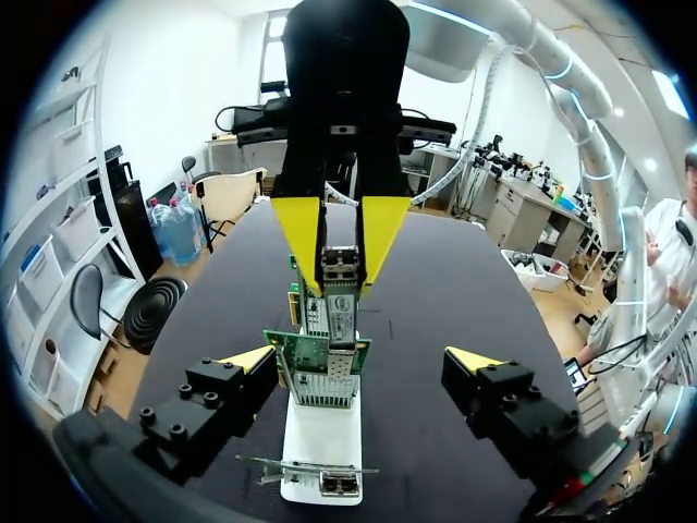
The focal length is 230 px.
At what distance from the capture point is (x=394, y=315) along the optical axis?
34.3cm

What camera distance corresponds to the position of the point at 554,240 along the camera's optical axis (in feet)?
5.38

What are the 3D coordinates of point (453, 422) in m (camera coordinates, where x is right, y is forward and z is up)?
(0.114, 0.213, -0.189)

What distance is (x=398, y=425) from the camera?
0.692 ft

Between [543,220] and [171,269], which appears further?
[543,220]

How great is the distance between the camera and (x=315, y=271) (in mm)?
120

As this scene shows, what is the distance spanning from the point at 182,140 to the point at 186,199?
0.98m

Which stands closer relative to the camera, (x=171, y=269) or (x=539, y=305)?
(x=171, y=269)

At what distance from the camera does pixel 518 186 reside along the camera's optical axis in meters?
1.59

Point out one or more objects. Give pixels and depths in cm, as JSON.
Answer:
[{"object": "optical module", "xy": [340, 268], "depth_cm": 11.8}, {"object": "green network card", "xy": [316, 354], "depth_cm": 14.0}]

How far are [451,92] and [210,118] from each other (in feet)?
9.52

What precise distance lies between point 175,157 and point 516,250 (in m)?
3.39

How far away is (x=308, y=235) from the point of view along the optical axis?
0.397 feet

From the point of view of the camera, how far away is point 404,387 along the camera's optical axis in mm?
251

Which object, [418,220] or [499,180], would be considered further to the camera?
[499,180]

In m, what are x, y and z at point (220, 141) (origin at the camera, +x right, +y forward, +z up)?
(-1.497, 1.869, 1.354)

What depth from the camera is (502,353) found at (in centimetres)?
29.5

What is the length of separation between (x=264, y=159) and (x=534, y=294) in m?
3.44
